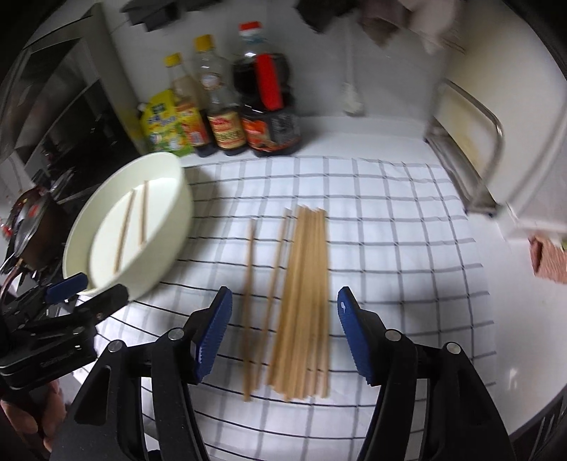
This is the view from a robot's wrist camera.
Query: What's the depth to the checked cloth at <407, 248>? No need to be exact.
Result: 25 cm
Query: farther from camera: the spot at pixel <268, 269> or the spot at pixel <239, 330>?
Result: The spot at pixel <268, 269>
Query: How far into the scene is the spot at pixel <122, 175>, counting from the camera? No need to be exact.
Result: 35 cm
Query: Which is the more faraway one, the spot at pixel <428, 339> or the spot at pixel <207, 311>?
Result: The spot at pixel <428, 339>
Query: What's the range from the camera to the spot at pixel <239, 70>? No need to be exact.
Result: 26 cm
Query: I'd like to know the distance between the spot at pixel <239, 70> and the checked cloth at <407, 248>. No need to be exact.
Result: 36 cm
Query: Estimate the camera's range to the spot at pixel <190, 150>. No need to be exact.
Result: 45 cm
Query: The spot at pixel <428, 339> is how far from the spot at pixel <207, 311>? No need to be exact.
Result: 23 cm
